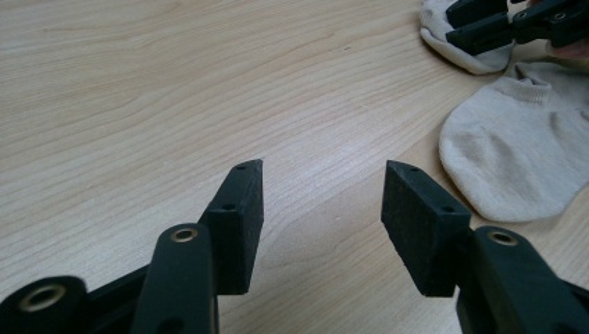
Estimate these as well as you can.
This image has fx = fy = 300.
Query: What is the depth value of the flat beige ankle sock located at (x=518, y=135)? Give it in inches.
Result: 7.8 inches.
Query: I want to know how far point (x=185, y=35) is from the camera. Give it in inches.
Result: 9.1 inches.
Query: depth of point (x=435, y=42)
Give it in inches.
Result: 9.6 inches.
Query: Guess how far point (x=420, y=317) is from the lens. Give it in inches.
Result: 5.2 inches.
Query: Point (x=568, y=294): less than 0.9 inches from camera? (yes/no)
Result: No.
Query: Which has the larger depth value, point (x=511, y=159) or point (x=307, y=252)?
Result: Point (x=511, y=159).
